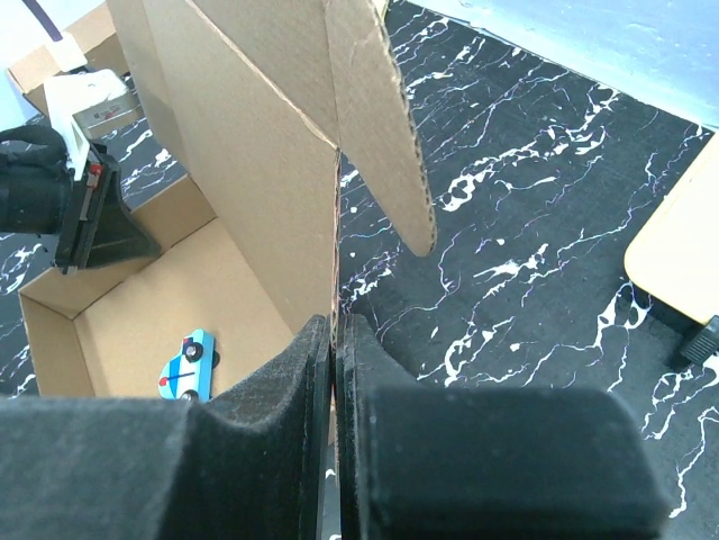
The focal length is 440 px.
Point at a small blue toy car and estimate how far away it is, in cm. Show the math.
Location: (185, 377)
Edge pixels: (170, 360), (212, 371)
Span in the image = √((212 - 170)² + (371 - 360)²) = 43 px
Actual span ≈ 3.4 cm
Depth = focal length · actual span / span in the image = 440 · 3.4 / 43 = 34.8 cm
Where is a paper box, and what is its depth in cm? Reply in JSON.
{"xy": [255, 90], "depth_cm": 16.6}
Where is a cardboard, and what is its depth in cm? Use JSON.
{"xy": [93, 33], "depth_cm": 60.0}
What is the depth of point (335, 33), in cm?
10.6
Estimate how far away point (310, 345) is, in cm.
11.5
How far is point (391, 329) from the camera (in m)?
0.35
